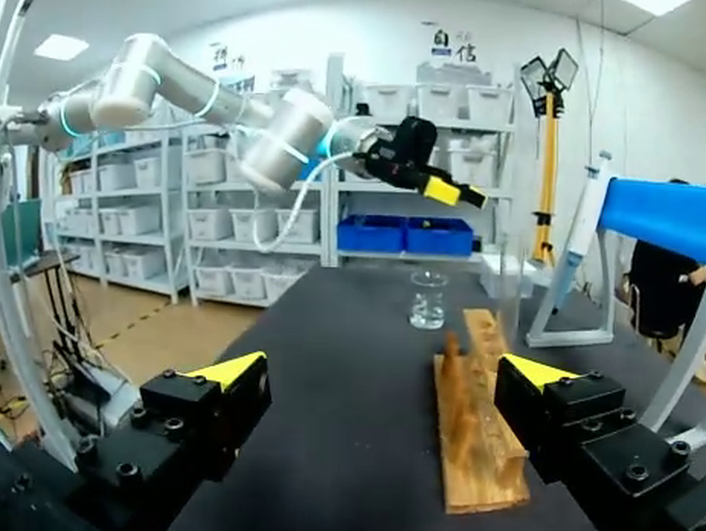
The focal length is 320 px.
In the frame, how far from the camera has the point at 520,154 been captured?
2140 millimetres

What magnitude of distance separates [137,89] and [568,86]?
2.105 metres

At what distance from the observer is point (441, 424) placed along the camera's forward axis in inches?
11.43

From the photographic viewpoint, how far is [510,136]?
192.1cm

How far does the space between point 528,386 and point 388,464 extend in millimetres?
232

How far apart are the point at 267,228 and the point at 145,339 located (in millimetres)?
1189

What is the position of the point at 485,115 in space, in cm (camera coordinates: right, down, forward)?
(80.4, -92.3, 170.5)

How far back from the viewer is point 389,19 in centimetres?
205.1

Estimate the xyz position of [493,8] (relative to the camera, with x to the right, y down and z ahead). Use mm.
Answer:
(1113, -2129, 1843)

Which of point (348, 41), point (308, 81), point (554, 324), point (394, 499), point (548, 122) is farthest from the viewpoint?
point (348, 41)

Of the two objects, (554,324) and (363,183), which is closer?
(554,324)

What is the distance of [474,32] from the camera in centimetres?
195.2

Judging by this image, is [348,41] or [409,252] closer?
[409,252]

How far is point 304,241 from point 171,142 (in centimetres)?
146.3

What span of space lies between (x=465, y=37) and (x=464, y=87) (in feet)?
2.564

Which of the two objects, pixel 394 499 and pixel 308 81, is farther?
pixel 308 81

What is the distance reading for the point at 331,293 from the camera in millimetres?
691

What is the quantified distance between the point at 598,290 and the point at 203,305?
11.177 feet

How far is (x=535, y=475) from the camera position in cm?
21.0

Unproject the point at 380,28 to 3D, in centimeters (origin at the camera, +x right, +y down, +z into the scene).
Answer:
(17.6, -191.4, 208.9)

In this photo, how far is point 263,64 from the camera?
233.7 cm

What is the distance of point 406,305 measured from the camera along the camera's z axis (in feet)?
2.063

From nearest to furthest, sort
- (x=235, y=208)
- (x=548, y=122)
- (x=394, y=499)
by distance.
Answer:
(x=394, y=499)
(x=548, y=122)
(x=235, y=208)
